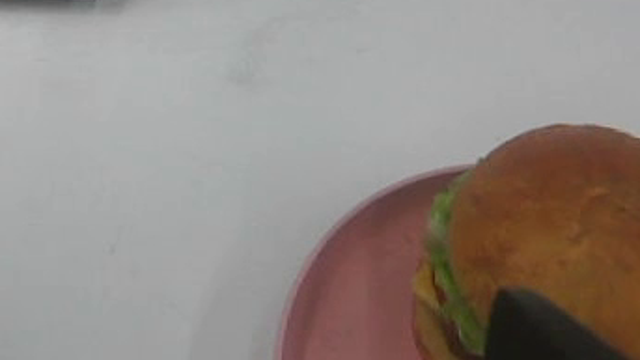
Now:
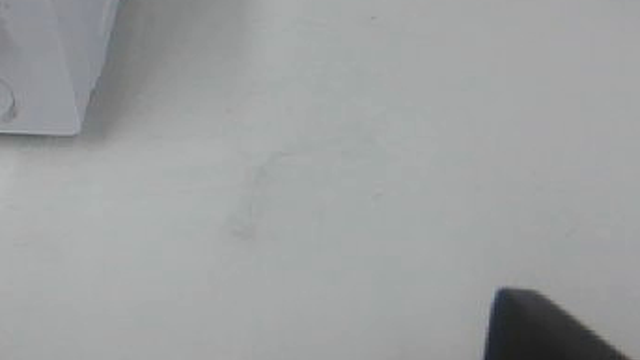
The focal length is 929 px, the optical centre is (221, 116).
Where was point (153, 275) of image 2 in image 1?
[163, 110]
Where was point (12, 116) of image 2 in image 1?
out of view
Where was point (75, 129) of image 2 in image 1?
out of view
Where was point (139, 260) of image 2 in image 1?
[150, 99]
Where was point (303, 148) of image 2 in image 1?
[295, 14]
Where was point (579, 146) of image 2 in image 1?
[536, 13]
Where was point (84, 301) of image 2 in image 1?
[104, 129]
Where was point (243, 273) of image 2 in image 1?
[241, 109]
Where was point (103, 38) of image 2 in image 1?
out of view
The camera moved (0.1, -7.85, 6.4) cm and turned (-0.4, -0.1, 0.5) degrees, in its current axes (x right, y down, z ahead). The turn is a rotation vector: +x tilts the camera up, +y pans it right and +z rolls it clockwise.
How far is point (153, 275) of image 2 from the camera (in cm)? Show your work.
Same point in image 1: (163, 110)
Lens distortion: small
With the camera's turn undone = (163, 110) rotated by (0.4, 0.1, -0.5) degrees = (165, 104)
Disparity in y = 104 − 275 = -171 px
Pixels from centre = 104 − 116 = -12 px
Depth = (focal length × move down − pixels from centre × move ahead) ÷ disparity = (929 × (-7.85) − (-12) × 6.4) ÷ (-171) = (-7292.65 − (-76.8)) ÷ (-171) = -7215.85 ÷ (-171) = 42.2 cm
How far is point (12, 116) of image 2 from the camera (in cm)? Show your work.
Same point in image 1: out of view, so can't triangulate
Depth by eye ≈ 44.7 cm
